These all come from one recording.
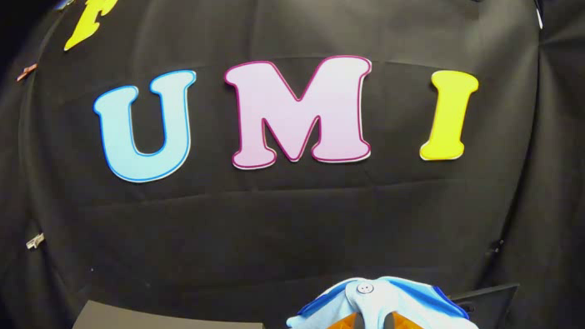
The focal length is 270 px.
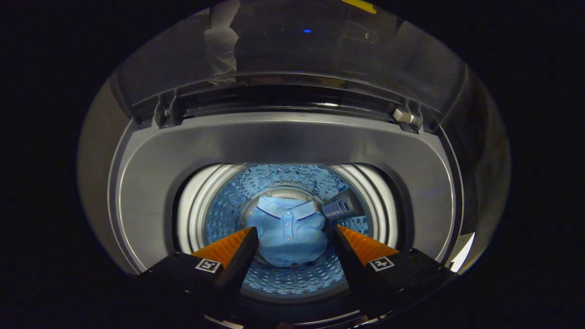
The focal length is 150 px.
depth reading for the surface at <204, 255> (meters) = 0.080
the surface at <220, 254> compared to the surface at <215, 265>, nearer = surface at <215, 265>
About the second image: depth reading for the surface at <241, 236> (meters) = 0.129
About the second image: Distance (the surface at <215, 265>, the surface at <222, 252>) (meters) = 0.029
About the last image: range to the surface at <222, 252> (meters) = 0.091
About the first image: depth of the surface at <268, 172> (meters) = 0.722
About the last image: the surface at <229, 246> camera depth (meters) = 0.105
